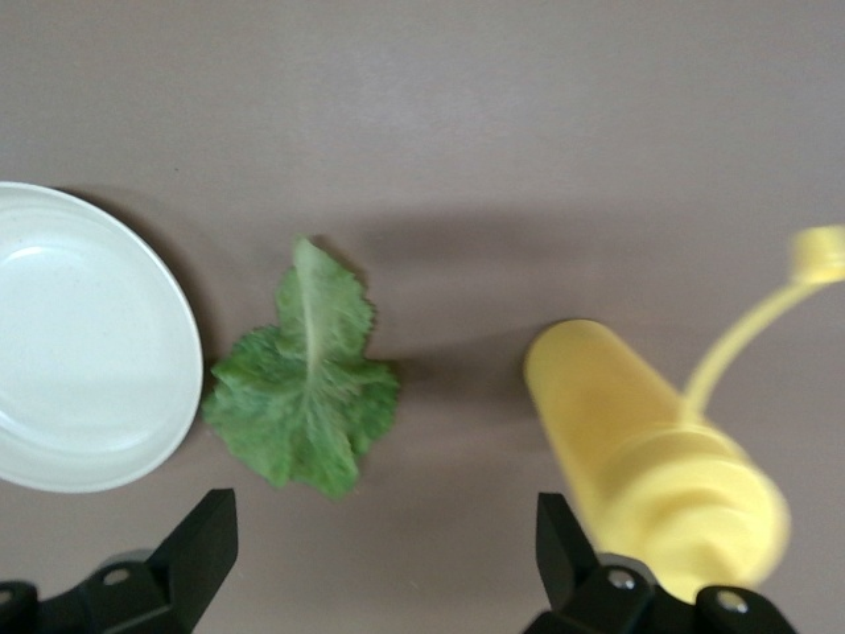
Q1. If a wipe transition reveals the image starting from the right edge, is the gripper revealed before or after the yellow squeeze bottle at (670, 495)?
A1. after

Q2. Imagine wiping the image blank with a sideways stroke beginning at the right border. Does the cream-white plate at (101, 353) vanish ahead of the centre point?
A2. no

Q3. Of the two upright gridlines in a rule-of-thirds overlay, which one, left or right, is closer to the cream-white plate at (101, 353)?
A3. left

